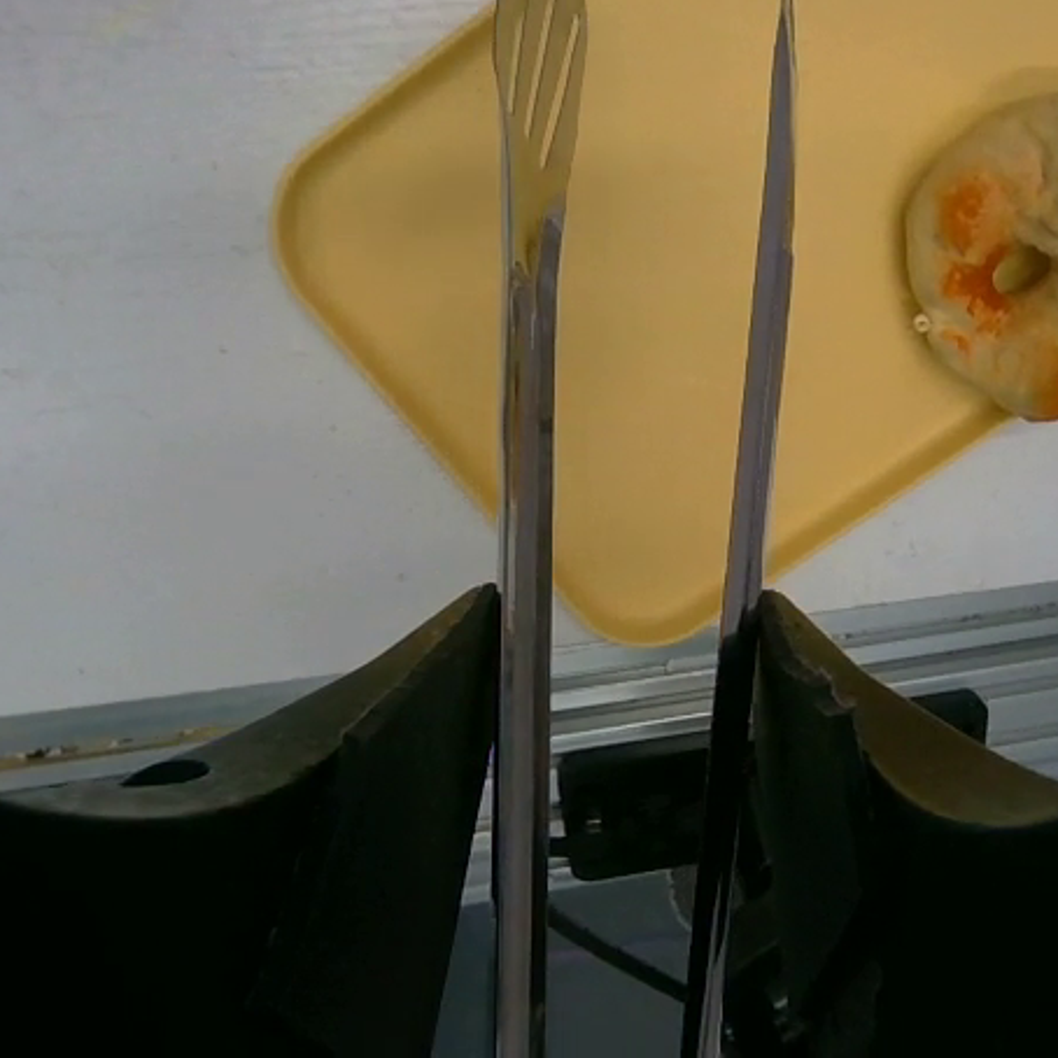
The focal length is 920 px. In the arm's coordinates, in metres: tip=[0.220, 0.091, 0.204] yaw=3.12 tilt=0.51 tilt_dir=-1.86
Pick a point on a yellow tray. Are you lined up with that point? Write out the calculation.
Yellow tray: at (921, 31)
Where the gripper would land: (569, 353)
Error right in the picture ≈ 0.119 m
Error up in the picture ≈ 0.105 m
Picture right, in the arm's axes = (cos(yaw), sin(yaw)) = (cos(3.12), sin(3.12)) = (-1.000, 0.022)
Picture up, in the arm's axes = (-sin(yaw), cos(yaw)) = (-0.022, -1.000)
Move = error right · picture right + error up · picture up = 0.119 · (-1.000, 0.022) + 0.105 · (-0.022, -1.000) = (-0.121, -0.102) m
Goal = tip + move = (0.220, 0.091) + (-0.121, -0.102) = (0.099, -0.011) m
Length of the move = √((-0.121)² + (-0.102)²) = 0.158 m
Lined up (within 0.02 m)? 0.158 ≥ 0.02, so no
